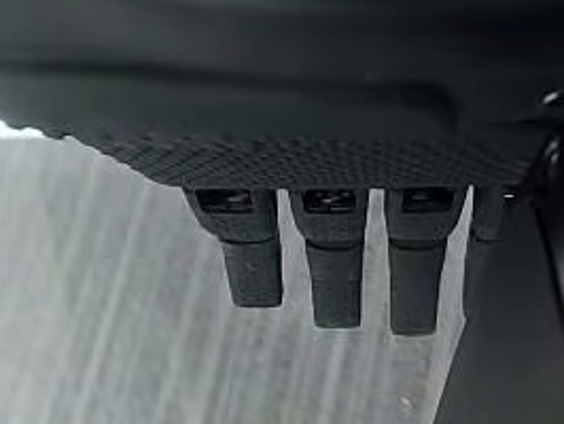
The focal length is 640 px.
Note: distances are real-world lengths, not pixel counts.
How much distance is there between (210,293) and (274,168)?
555mm

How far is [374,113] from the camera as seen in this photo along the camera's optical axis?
64 mm

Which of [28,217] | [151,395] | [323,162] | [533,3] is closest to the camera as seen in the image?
[533,3]

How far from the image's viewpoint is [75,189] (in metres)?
0.76

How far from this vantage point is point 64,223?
0.75 metres

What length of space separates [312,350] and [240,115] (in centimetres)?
51.7

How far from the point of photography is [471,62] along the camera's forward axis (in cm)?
5.4

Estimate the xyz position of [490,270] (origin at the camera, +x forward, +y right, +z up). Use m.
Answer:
(0.065, 0.022, -0.006)

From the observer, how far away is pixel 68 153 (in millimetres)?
786

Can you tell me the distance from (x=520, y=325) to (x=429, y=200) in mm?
50

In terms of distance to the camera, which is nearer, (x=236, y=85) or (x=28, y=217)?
(x=236, y=85)

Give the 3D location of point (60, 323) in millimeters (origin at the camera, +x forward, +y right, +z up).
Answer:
(701, -224, -118)

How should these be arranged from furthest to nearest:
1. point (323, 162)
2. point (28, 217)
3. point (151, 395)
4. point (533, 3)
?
1. point (28, 217)
2. point (151, 395)
3. point (323, 162)
4. point (533, 3)

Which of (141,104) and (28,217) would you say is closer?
(141,104)

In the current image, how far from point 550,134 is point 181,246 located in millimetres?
620

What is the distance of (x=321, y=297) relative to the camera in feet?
0.54

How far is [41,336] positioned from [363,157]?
68.9 centimetres

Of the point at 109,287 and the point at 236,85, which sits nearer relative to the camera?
the point at 236,85

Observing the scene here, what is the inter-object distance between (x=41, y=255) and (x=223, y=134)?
28.37 inches

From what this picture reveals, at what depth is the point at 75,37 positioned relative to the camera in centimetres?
6.0

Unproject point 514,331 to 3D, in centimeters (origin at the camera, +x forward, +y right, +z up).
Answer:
(5.9, 2.2, -1.2)

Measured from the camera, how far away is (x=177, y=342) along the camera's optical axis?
63.0 cm

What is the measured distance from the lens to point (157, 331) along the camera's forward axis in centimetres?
64.4
